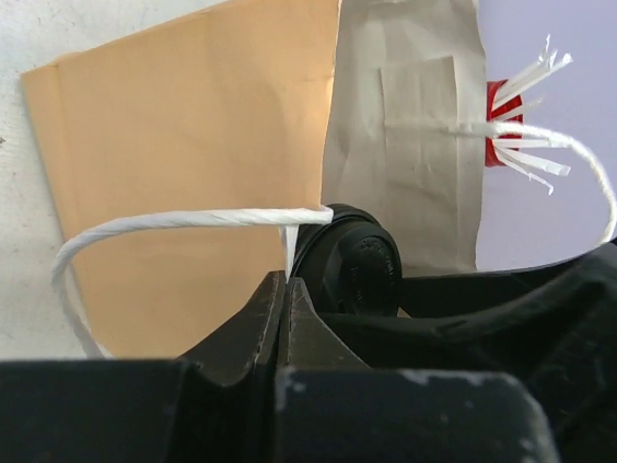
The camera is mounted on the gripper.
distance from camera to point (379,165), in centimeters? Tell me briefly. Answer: From where the picture was taken, point (379,165) is about 25.1 centimeters away.
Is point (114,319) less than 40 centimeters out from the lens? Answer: Yes
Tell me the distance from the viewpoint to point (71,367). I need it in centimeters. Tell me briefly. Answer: Point (71,367) is at a depth of 3.3 centimeters.
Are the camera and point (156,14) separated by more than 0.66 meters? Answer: No
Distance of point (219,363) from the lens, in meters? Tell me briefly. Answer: Point (219,363) lies at roughly 0.071 meters from the camera.
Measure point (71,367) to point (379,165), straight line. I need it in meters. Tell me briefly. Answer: In the real scene, point (71,367) and point (379,165) are separated by 0.231 meters, point to point.
